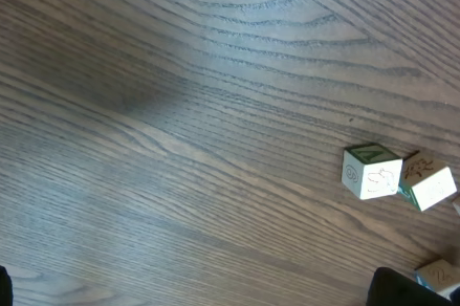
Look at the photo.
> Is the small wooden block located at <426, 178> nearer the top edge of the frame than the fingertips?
yes
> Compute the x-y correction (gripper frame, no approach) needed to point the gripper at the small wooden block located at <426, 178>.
right: 18.5 centimeters and down: 5.0 centimeters
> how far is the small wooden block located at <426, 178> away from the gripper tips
24.7 centimeters
